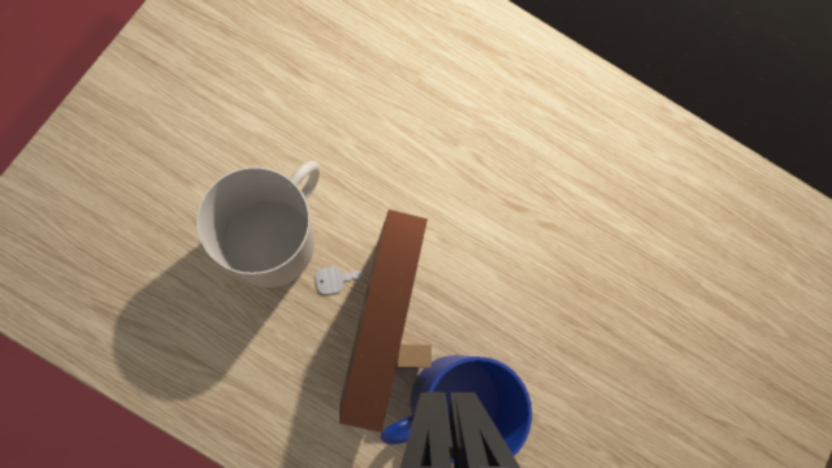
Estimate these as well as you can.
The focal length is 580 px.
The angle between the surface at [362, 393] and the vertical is 90°.
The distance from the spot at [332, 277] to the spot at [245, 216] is 0.11 meters.
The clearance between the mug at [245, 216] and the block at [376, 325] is 0.06 meters.
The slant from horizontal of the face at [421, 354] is 0°.
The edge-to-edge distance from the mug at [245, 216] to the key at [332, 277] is 0.01 meters.
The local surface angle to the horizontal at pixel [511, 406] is 90°.
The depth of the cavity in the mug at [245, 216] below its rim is 0.11 meters.
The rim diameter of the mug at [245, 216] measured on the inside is 0.09 meters.
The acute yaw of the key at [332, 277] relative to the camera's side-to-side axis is 12°.
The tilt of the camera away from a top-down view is 13°.
